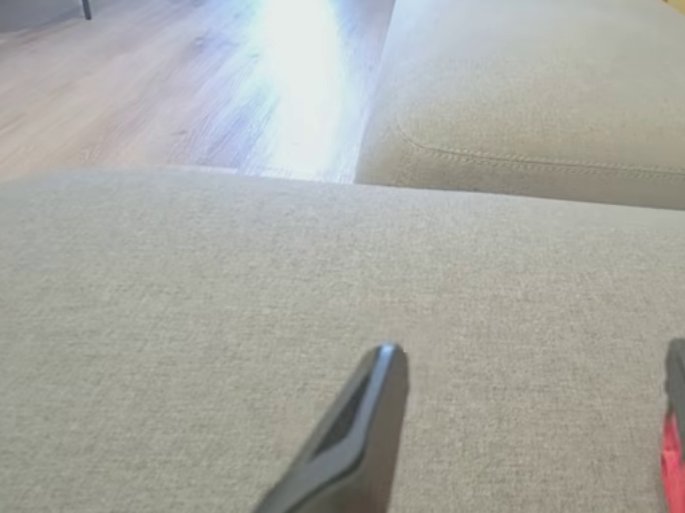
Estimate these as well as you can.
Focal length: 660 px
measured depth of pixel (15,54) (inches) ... 73
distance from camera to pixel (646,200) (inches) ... 22
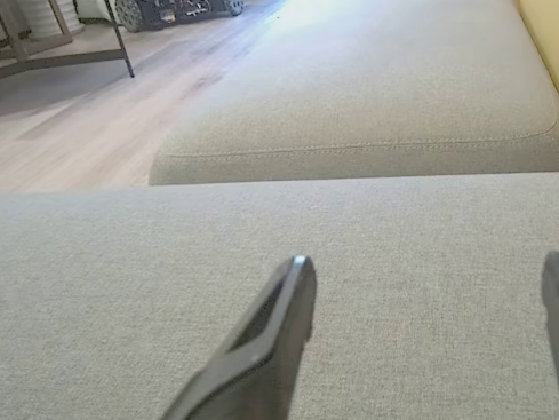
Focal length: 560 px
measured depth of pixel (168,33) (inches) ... 129
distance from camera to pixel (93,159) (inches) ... 70
